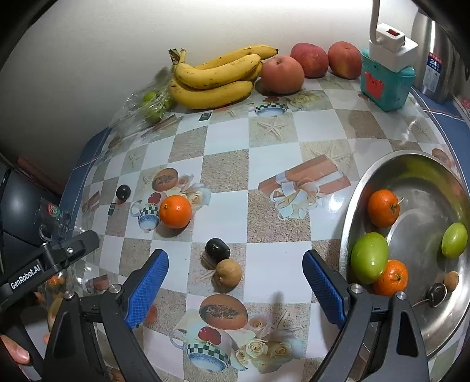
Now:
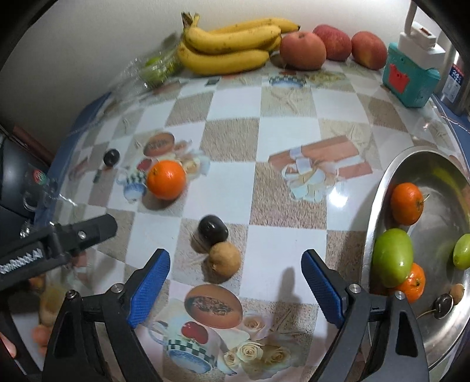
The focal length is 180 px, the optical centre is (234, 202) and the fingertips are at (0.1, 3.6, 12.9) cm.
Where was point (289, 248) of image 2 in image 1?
[282, 258]
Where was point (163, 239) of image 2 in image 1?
[177, 261]
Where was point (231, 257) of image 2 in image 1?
[233, 270]
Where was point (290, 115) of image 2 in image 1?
[274, 143]
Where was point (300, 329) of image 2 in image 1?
[297, 325]
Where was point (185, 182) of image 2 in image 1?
[191, 213]
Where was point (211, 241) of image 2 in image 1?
[217, 259]
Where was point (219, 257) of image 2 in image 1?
[224, 271]
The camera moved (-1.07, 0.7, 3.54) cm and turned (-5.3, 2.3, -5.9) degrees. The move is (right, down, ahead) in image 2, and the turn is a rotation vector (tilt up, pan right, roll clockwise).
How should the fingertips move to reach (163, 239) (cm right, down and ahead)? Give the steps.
Same point in image 1: (177, 261)
Lens distortion: small
Without the rotation = (177, 261) rotated by (5.3, -2.3, 5.9) degrees = (166, 237)
Shift in x = 166 - 163 = 3 px, too small to triangulate
Estimated depth ≈ 16.8 cm
Right of the camera ≈ -7.0 cm
Down from the camera ≈ 3.7 cm
Offset = (right, down, depth) - fingertips = (-7.0, 3.7, 16.8) - (0.1, 3.6, 12.9) = (-7.1, 0.1, 3.9) cm
Between the fingers? no
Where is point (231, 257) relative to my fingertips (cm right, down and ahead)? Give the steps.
Same point in image 1: (233, 270)
Lens distortion: small
Without the rotation = (233, 270) rotated by (5.3, -2.3, 5.9) degrees = (220, 251)
Shift in x = 220 - 231 = -11 px
Pixels from centre = 220 - 234 = -14 px
Depth = (focal length * move right - pixels from centre * move ahead) / shift = (180 * (-1.07) - (-14) * 3.54) / (-11) = (-192.6 - (-49.56)) / (-11) = -143.04 / (-11) = 13.0 cm
Right of the camera = (x - centre x) * depth / focal length = (231 - 234) * 13.0 / 180 = -0.2 cm
Down from the camera = (y - centre y) * depth / focal length = (257 - 202) * 13.0 / 180 = 4.0 cm
Offset = (right, down, depth) - fingertips = (-0.2, 4.0, 13.0) - (0.1, 3.6, 12.9) = (-0.3, 0.4, 0.1) cm
Between the fingers? yes
